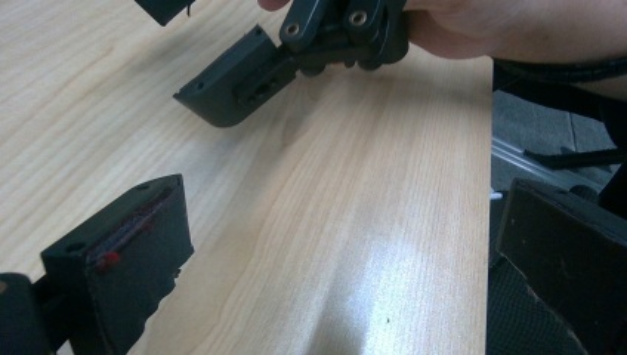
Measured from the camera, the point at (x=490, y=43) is 7.4 inches away.
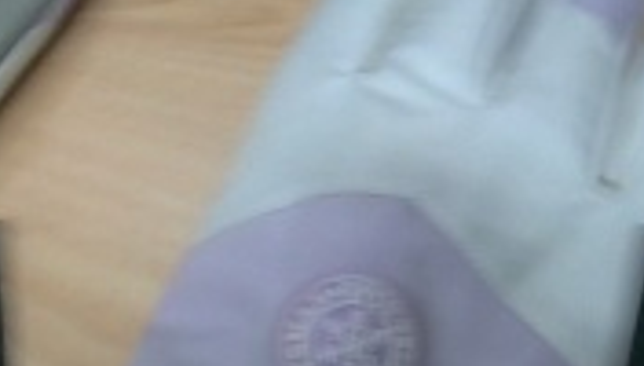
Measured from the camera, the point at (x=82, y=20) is 10.3 inches away.
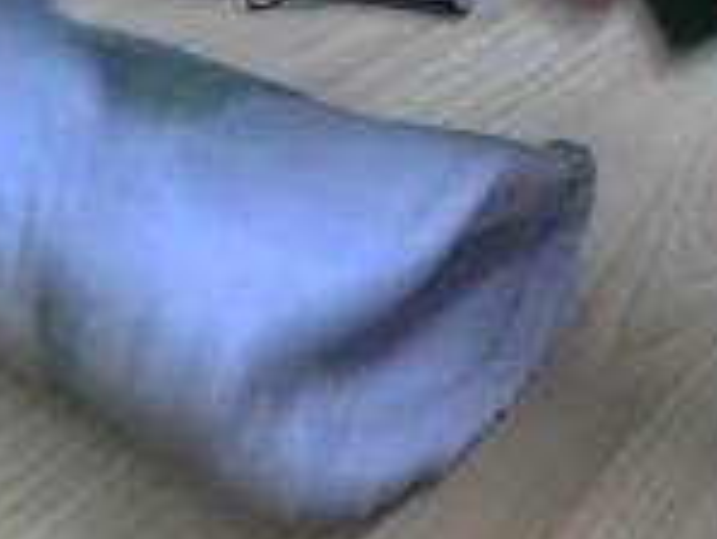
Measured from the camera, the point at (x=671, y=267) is 9.0 inches away.
